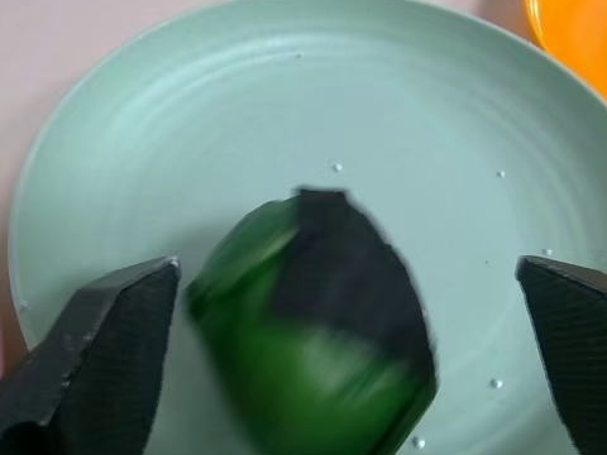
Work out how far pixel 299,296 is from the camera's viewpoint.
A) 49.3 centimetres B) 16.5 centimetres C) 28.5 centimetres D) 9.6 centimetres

D)

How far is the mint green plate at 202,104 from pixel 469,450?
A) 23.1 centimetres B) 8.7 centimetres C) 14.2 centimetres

C)

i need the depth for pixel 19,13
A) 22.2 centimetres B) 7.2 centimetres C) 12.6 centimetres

A)

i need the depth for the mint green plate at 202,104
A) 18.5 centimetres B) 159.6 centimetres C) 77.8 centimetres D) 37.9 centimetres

A)

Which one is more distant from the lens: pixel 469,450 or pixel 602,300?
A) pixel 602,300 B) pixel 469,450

B)

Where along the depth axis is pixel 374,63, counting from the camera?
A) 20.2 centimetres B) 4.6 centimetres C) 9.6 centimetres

A)

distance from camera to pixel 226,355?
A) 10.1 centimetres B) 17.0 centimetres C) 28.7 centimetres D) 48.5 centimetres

A)

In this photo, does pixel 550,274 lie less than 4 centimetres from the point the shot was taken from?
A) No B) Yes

A)

